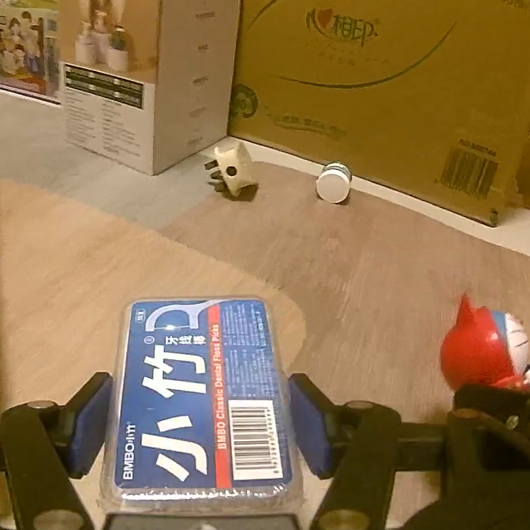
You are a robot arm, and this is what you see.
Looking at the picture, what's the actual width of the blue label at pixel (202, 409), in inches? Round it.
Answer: Approx. 2 in
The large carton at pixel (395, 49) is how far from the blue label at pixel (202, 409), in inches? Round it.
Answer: Approx. 16 in
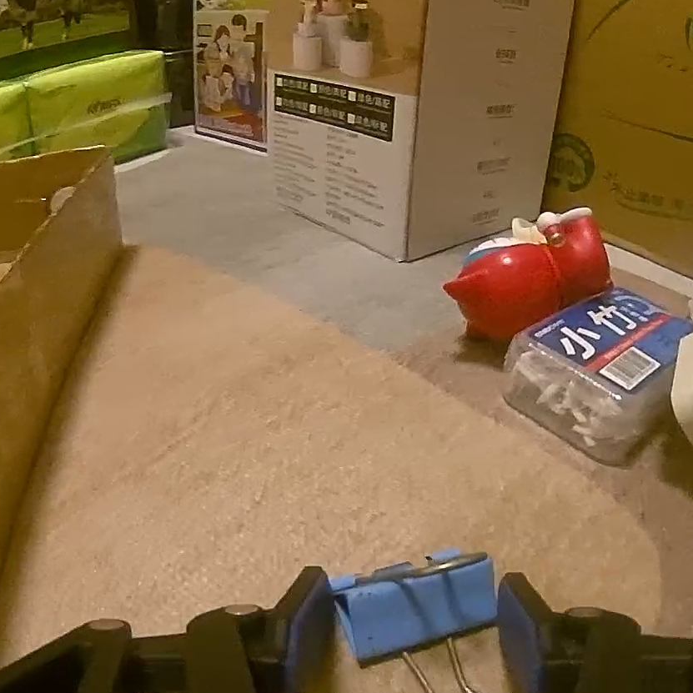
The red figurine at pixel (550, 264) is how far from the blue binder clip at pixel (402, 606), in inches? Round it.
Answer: Approx. 6 in
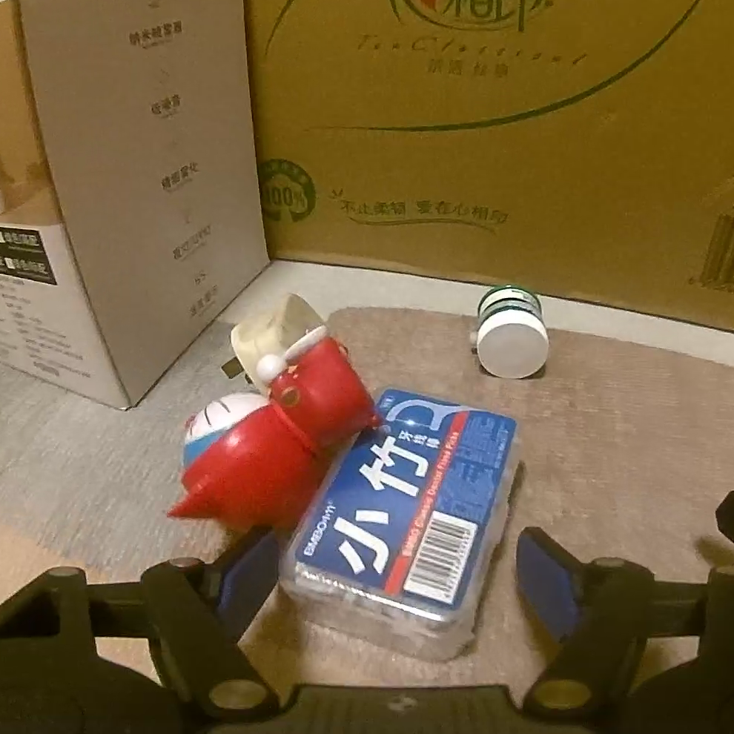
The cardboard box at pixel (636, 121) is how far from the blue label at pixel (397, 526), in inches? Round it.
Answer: Approx. 8 in
